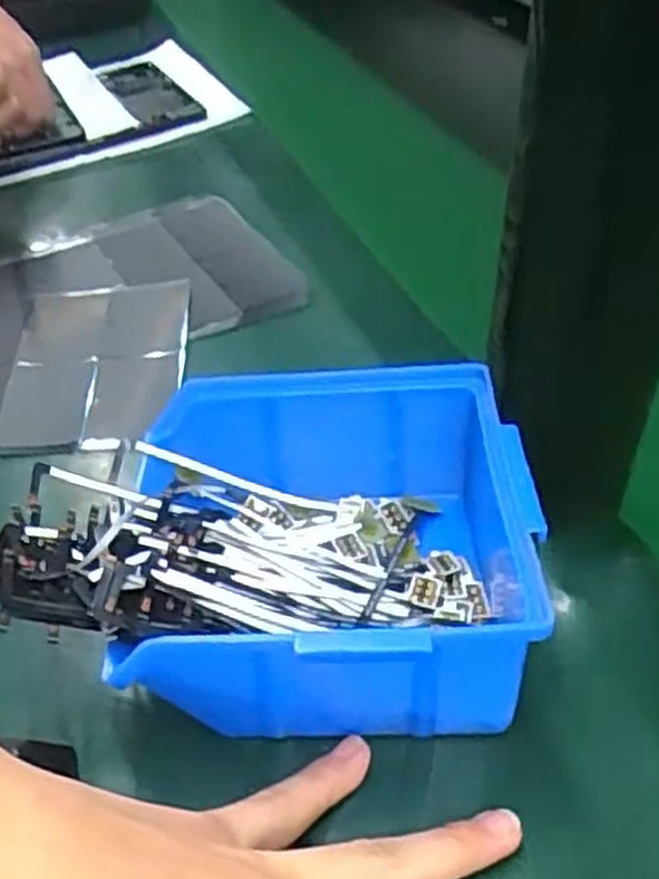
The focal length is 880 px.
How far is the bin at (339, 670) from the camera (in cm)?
31.5
